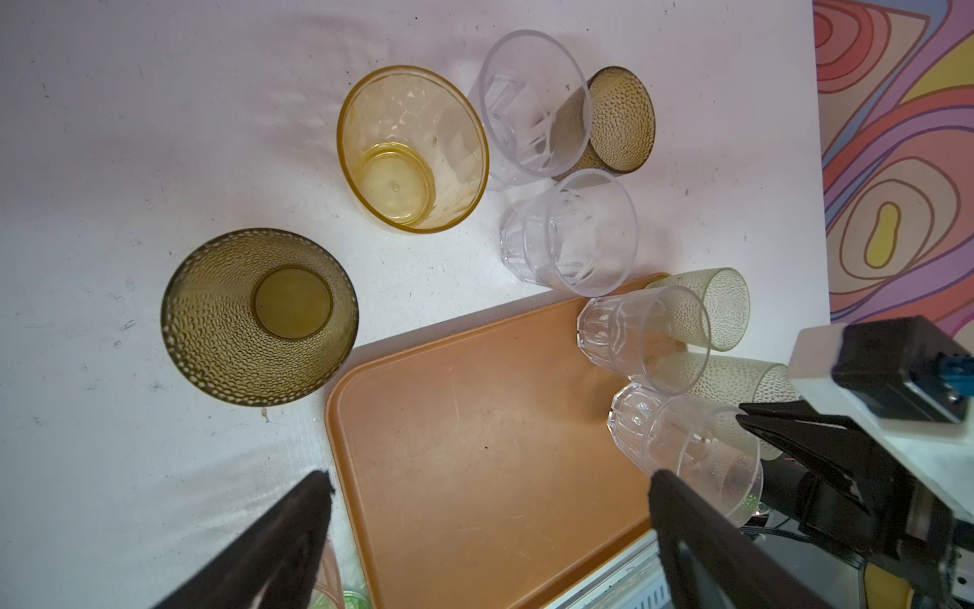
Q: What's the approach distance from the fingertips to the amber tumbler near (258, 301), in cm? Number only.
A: 14.7
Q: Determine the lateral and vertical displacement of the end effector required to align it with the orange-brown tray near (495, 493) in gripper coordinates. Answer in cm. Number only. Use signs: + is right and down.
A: (0.8, 20.3)
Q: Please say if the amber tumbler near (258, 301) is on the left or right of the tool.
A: left
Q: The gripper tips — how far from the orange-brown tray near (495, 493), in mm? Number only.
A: 249
